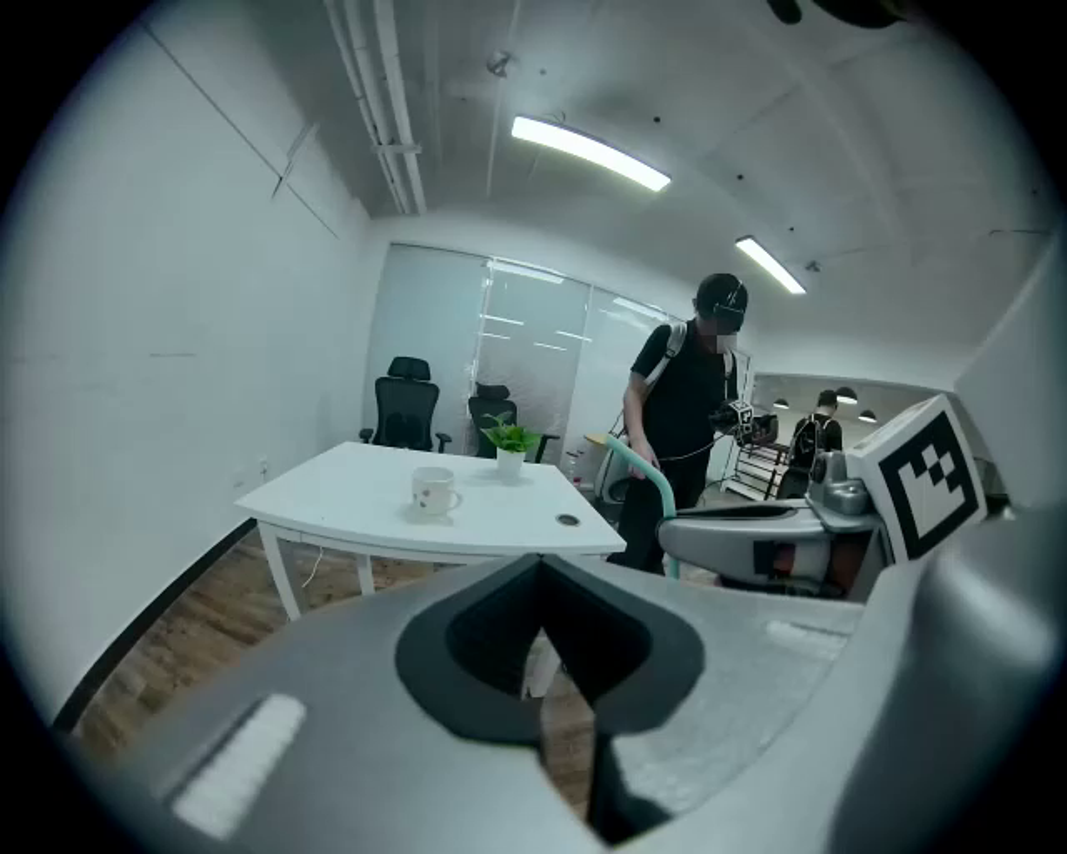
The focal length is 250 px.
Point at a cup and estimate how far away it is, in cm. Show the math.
Position in the image: (435, 491)
Edges: (412, 492), (454, 492)
Apparent size = 454 - 412 = 42 px
Real size ≈ 9.2 cm
Depth = focal length * real size / apparent size = 250 * 9.2 / 42 = 54.8 cm
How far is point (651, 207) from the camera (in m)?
2.30
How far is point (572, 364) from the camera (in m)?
2.60
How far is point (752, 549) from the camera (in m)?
0.10
